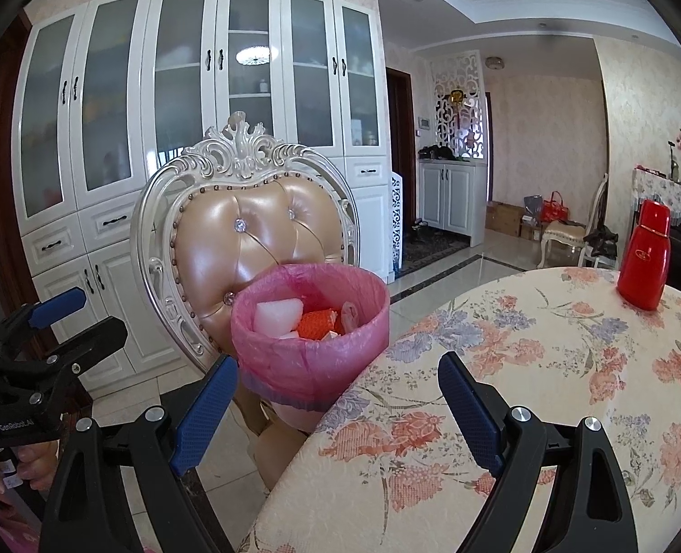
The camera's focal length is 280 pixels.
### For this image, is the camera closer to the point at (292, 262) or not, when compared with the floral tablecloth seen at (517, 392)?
no

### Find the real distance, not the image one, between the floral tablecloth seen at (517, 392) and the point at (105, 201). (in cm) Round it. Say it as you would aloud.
one hundred fifty-one centimetres

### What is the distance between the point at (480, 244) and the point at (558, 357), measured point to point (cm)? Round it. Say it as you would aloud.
three hundred seventeen centimetres

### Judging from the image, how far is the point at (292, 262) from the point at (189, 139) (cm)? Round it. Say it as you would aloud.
one hundred three centimetres

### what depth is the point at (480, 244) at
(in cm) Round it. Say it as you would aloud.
three hundred eight centimetres

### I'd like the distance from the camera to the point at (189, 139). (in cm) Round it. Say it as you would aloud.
one hundred seven centimetres

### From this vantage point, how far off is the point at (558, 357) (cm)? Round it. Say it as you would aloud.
twenty-eight centimetres

